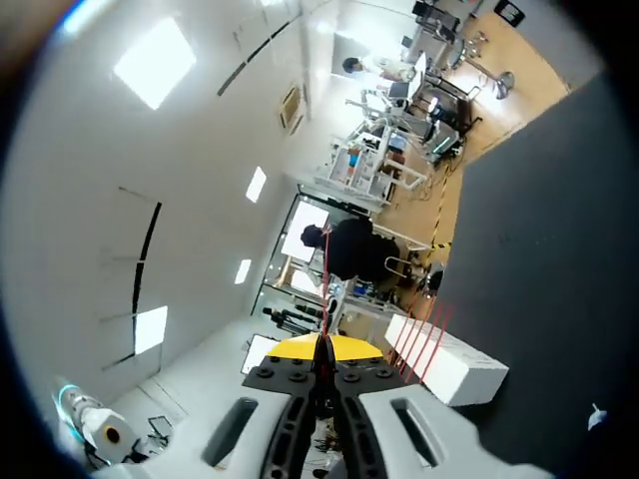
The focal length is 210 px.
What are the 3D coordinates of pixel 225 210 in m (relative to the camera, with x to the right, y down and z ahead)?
(-1.501, -0.515, 2.898)

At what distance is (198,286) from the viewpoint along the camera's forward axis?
2.79 meters

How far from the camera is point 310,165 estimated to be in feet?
15.63

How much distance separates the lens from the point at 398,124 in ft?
7.42

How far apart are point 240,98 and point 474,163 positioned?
102.29 inches

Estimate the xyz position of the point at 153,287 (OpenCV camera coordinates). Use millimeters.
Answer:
(-1882, 480, 1705)

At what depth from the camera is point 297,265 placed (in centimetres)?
601.6

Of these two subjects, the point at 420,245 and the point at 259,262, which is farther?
the point at 259,262

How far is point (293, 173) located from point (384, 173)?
7.082 feet

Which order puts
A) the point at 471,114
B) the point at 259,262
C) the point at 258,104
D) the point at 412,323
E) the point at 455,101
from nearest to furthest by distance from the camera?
the point at 412,323, the point at 471,114, the point at 455,101, the point at 258,104, the point at 259,262

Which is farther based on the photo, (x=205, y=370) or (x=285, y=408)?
(x=205, y=370)

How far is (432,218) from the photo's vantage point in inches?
86.55

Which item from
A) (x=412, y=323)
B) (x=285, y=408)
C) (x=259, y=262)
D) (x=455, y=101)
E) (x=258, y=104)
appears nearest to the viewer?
(x=285, y=408)

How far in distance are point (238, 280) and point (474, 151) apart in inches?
190.23

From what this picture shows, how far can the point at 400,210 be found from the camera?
137.33 inches

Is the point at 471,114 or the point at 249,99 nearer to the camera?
the point at 471,114

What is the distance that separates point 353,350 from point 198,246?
9.752ft

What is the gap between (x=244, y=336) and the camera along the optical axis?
14.613ft

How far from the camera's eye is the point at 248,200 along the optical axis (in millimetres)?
3555

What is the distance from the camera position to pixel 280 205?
17.863 ft

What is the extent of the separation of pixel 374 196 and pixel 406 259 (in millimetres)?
3104

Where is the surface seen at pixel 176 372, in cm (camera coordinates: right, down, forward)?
(-223.4, 193.5, 212.2)

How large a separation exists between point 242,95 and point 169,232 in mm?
1817
